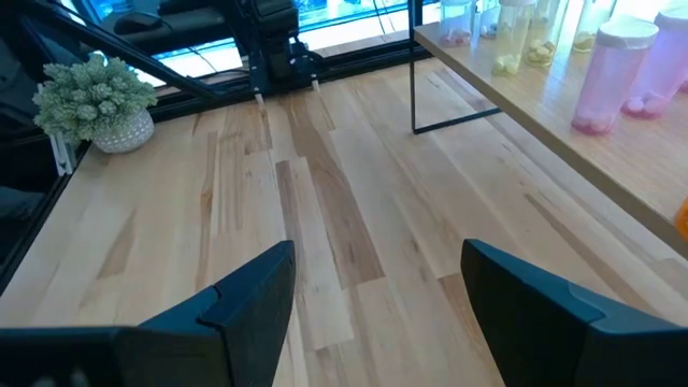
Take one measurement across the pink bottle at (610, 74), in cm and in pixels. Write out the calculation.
Physical size ≈ 2.6 cm
Endpoints: (589, 65), (632, 85)
Size in pixels = √((632 − 589)² + (85 − 65)²) = 47 px
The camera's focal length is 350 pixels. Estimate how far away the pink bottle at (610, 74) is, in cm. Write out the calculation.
Distance = focal length × physical size ÷ size in pixels = 350 × 2.6 ÷ 47 = 19.4 cm
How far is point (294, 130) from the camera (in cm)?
55.3
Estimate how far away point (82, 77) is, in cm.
47.7
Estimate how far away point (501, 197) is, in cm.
39.1
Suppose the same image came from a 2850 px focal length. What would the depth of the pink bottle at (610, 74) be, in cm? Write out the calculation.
Distance = focal length × physical size ÷ size in pixels = 2850 × 2.6 ÷ 47 = 157.7 cm
